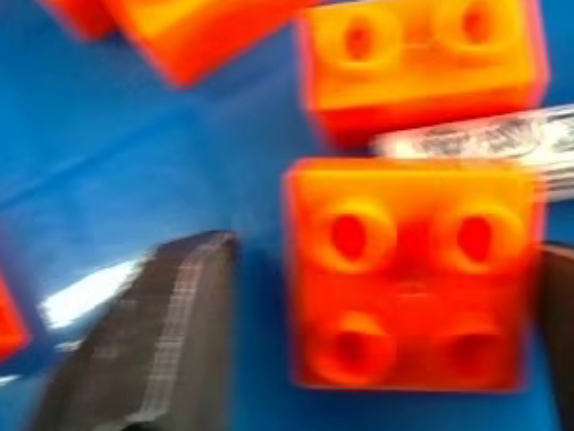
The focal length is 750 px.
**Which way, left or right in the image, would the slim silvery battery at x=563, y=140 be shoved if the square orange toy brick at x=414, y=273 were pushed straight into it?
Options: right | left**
right

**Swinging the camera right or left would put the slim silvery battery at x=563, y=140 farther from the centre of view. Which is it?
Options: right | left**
left

